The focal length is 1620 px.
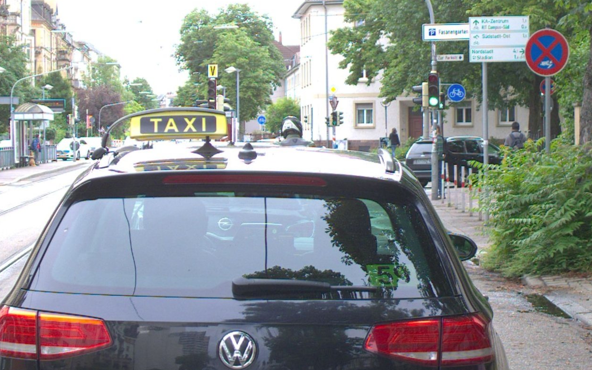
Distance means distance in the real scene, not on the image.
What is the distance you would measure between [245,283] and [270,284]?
0.25 ft

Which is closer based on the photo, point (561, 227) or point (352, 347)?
point (352, 347)

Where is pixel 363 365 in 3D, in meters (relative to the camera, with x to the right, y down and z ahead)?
(0.20, 0.52, 4.73)

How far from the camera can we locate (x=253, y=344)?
15.5 feet

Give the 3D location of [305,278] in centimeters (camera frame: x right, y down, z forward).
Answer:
(3, 27, 475)

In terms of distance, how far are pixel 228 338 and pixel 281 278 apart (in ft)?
0.78

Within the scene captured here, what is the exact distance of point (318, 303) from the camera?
4.80 metres

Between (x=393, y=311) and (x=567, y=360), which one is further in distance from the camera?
(x=567, y=360)

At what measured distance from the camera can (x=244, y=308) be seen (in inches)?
187

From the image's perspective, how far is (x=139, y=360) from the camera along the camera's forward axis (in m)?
4.68

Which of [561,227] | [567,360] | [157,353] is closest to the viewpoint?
[157,353]

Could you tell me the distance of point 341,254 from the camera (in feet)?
15.5

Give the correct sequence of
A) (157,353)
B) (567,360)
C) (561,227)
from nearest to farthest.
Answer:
(157,353)
(567,360)
(561,227)

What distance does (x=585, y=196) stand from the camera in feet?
60.3

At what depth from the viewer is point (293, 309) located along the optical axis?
4.76m

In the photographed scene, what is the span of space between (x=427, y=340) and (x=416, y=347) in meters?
0.04

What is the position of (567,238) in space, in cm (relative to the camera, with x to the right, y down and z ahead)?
(300, 58, 1799)

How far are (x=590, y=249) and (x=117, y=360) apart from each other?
13.8 metres

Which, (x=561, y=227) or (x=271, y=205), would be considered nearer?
(x=271, y=205)

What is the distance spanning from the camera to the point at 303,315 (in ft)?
15.7

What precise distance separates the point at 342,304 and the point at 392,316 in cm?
15

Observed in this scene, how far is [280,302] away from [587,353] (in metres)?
7.65

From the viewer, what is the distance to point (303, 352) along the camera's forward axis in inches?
186
